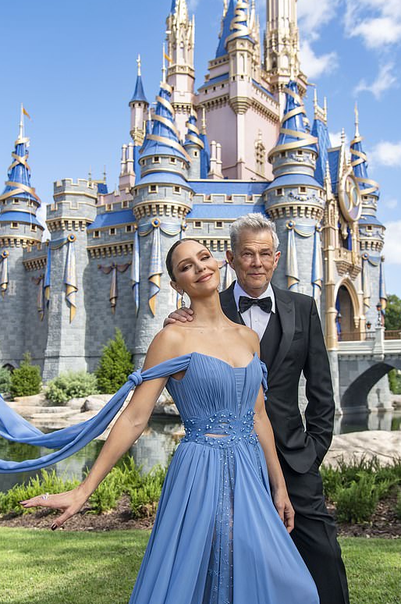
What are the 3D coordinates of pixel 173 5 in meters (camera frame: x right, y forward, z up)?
(-1.82, 38.69, 20.10)

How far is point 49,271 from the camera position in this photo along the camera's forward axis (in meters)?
31.0

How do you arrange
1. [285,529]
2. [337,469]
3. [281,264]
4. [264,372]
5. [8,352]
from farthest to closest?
[8,352], [281,264], [337,469], [264,372], [285,529]

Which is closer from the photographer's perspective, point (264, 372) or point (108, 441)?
point (108, 441)

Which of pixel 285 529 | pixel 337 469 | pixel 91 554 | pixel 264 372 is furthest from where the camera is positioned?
pixel 337 469

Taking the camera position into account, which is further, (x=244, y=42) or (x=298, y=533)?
(x=244, y=42)

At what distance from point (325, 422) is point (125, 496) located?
510 cm

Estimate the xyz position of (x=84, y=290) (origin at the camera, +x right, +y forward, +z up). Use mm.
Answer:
(-6403, 31272, 623)

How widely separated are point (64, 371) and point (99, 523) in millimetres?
23842

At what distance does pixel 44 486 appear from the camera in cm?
730

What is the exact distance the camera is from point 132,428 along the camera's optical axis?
7.28 feet

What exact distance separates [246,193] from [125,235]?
692 cm

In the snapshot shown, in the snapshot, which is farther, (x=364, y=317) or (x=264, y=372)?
(x=364, y=317)

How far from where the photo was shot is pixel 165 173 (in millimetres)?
27865

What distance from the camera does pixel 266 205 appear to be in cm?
2860

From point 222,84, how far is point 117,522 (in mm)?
33841

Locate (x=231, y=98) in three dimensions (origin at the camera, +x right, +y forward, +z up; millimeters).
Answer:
(1908, 35064, 12557)

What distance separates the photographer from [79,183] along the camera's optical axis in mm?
31275

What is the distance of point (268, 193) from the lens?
2850 cm

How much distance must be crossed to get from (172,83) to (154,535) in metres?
38.5

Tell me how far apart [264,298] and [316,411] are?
2.11ft

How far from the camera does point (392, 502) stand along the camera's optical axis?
20.9 ft

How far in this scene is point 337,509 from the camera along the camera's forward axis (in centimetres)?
606
